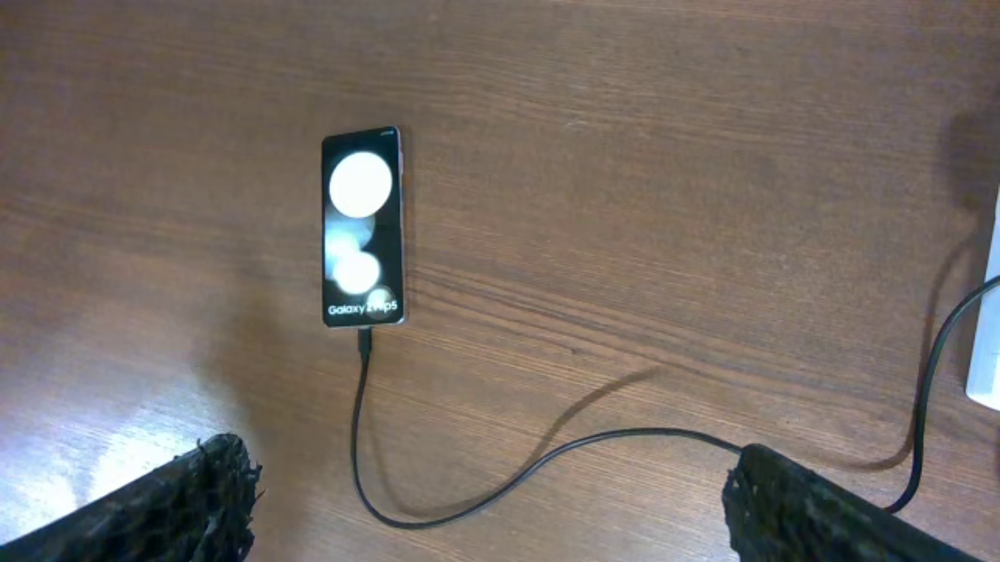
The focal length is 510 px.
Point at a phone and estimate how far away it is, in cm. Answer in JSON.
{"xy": [363, 155], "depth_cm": 42.5}
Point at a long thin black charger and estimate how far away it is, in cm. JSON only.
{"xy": [667, 431], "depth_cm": 35.1}
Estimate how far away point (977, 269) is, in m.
0.33
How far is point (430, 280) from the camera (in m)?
0.40
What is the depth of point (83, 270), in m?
0.47
